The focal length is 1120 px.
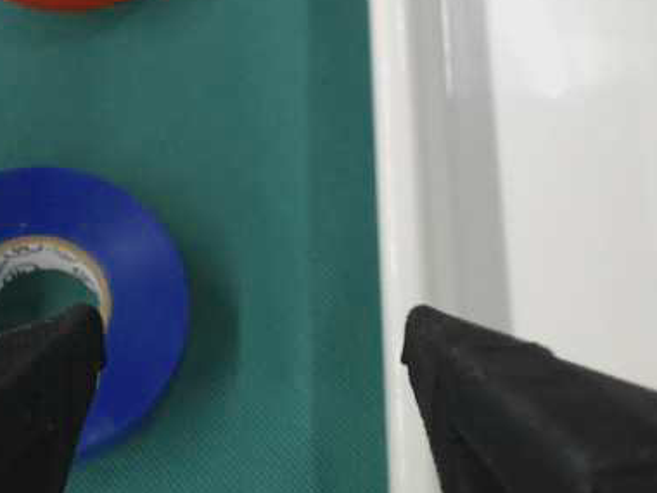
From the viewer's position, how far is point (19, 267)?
11.39 inches

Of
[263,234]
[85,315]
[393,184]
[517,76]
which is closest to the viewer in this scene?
[85,315]

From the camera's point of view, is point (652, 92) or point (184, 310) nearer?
point (184, 310)

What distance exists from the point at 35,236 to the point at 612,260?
0.156 m

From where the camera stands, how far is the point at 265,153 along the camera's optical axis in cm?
31.5

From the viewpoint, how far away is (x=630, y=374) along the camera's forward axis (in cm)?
30.2

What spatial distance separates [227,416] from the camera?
0.286 metres

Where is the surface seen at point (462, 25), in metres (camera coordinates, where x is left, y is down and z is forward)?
(-0.039, -0.065, 0.336)

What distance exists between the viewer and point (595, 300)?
0.309 m

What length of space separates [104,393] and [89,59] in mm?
104

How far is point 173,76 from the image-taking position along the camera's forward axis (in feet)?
1.051

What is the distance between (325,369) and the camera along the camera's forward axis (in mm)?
294

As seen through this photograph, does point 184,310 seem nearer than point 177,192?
Yes

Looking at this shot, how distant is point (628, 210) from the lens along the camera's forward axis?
0.320 metres

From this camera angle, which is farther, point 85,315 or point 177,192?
point 177,192

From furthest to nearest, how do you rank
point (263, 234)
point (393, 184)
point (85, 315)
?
point (263, 234) > point (393, 184) > point (85, 315)

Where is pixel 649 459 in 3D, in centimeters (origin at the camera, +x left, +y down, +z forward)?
(-2.6, 1.7, 9.3)

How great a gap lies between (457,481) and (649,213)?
20.6 centimetres

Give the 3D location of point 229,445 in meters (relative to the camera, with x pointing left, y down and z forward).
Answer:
(0.025, 0.051, 0.283)

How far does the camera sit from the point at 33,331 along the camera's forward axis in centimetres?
13.4

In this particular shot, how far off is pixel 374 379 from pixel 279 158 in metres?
0.068

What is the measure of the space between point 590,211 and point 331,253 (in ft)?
0.244

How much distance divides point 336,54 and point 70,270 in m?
0.100
